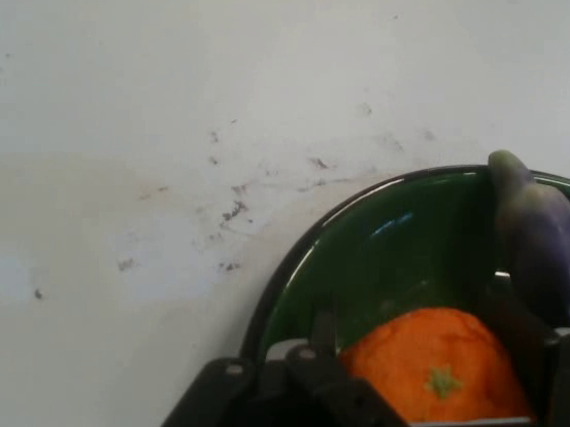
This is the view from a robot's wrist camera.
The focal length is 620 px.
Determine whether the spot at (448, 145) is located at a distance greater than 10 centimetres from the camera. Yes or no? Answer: yes
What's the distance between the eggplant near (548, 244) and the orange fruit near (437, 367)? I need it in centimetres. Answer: approximately 9.4 centimetres
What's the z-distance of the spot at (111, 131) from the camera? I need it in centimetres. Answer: approximately 26.7 centimetres
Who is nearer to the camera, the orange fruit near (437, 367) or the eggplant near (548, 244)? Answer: the orange fruit
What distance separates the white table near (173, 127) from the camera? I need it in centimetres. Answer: approximately 27.6 centimetres
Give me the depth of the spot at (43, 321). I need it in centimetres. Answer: approximately 21.2 centimetres
